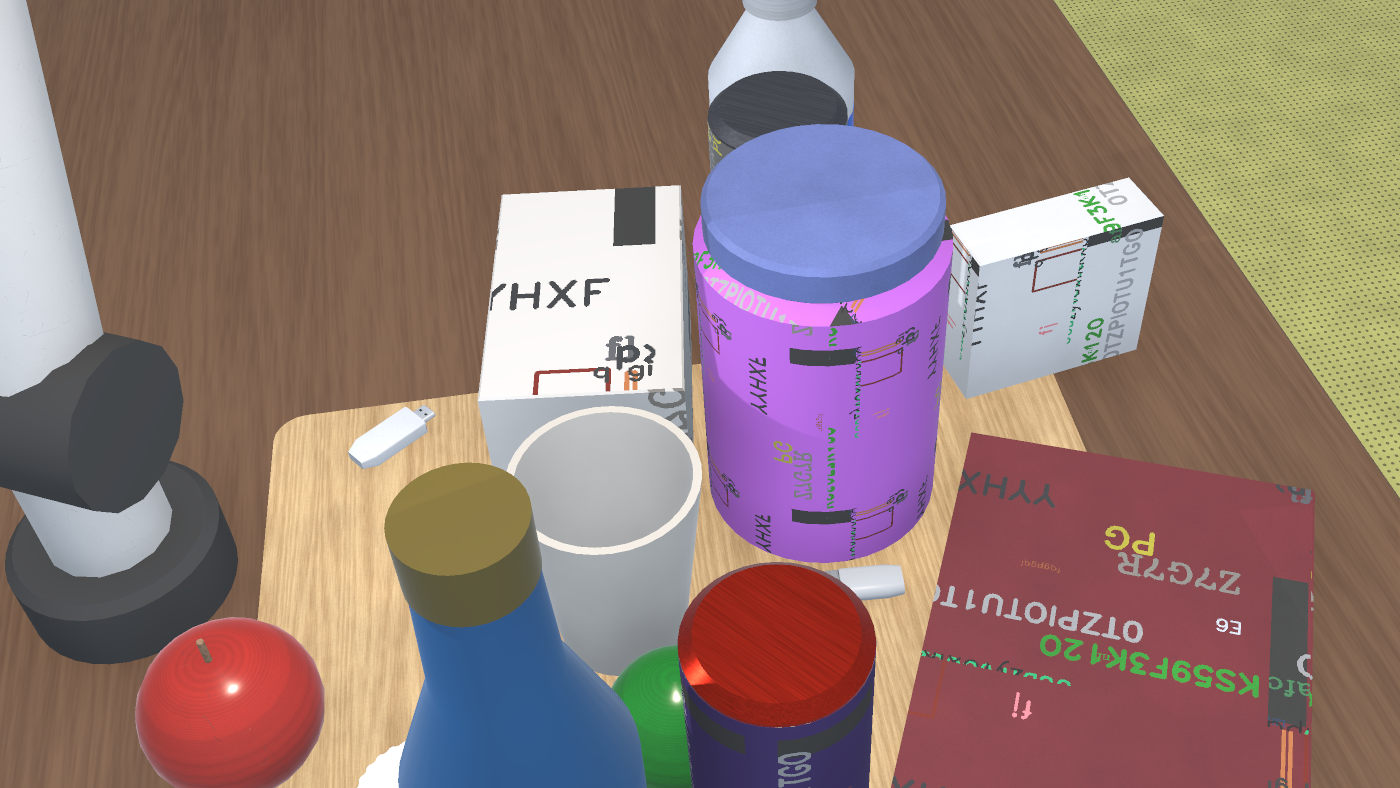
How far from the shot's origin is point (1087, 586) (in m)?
0.558

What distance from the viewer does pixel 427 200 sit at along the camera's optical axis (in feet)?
2.509

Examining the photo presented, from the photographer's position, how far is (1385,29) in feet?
7.846

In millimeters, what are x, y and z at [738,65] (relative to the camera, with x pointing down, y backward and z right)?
(-133, -619, 16)

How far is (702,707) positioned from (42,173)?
0.262m

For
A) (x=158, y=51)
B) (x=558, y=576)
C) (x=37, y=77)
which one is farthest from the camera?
(x=158, y=51)

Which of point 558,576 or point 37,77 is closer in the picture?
point 37,77

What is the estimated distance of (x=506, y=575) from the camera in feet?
1.003

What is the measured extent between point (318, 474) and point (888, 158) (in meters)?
0.275

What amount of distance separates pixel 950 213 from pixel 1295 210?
5.030 ft

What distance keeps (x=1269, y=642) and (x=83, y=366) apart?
0.415m

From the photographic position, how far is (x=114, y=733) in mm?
552

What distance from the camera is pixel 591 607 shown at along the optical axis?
51.9cm

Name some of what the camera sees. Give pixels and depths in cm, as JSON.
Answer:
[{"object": "plug", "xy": [390, 437], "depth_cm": 63.9}]

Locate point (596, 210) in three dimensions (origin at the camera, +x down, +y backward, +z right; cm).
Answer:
(-7.6, -62.9, -4.3)

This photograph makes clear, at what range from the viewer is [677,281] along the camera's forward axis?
1.953 feet

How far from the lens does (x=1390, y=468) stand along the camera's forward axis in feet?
5.768

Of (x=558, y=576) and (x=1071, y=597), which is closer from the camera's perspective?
(x=558, y=576)
